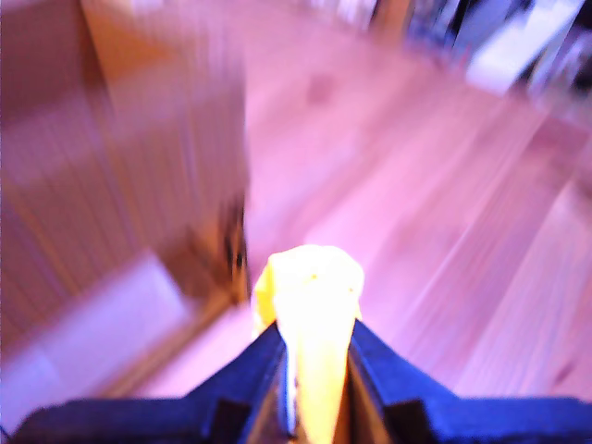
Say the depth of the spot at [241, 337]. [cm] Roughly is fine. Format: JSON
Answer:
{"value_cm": 30}
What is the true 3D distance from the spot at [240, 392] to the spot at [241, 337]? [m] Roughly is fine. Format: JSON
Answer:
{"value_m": 0.23}
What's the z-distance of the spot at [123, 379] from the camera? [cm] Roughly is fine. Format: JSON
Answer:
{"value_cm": 28}
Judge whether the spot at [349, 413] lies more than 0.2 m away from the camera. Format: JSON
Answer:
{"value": false}
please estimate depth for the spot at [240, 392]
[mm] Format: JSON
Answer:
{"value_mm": 82}
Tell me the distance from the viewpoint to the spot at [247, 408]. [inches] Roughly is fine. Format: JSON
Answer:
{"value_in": 3}
